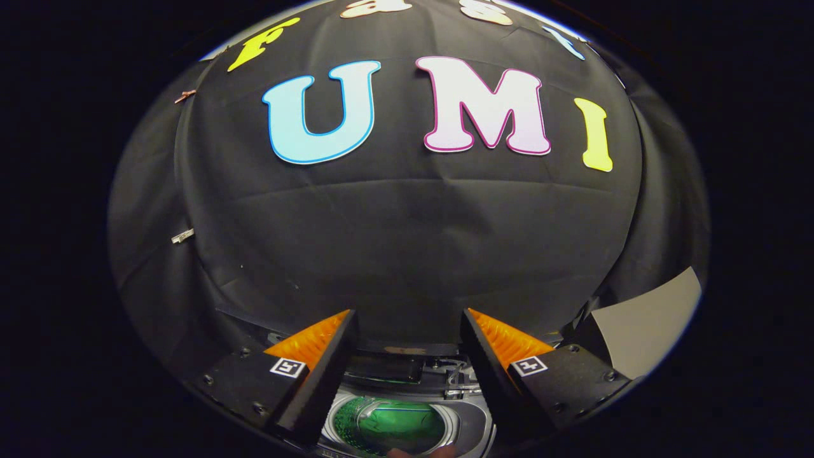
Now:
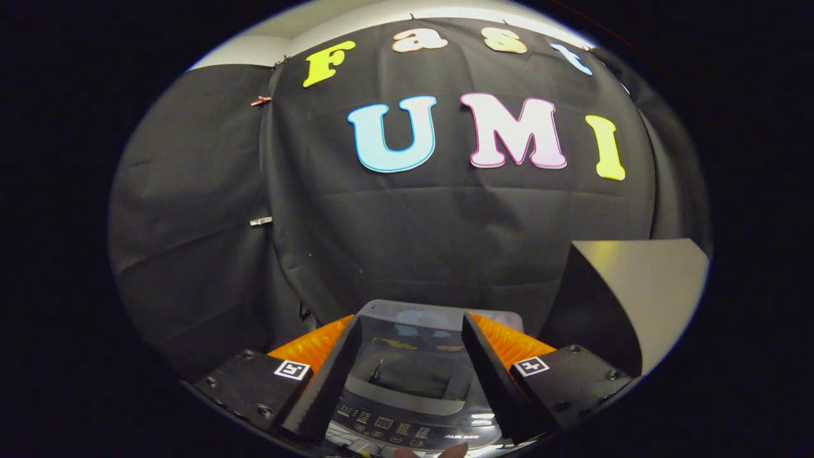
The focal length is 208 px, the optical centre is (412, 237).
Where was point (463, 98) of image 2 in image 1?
[419, 61]
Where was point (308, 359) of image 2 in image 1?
on the gripper
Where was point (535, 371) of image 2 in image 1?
on the gripper
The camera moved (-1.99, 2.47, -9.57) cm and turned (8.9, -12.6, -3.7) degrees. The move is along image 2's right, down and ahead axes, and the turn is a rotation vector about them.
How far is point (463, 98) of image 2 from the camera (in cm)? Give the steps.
In image 1: (419, 61)
Lens distortion: too large to triangulate
Depth by eye ~ 46.7 cm
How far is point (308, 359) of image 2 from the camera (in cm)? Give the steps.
In image 1: it moves with the camera, so can't triangulate
Depth by eye ~ 8.0 cm
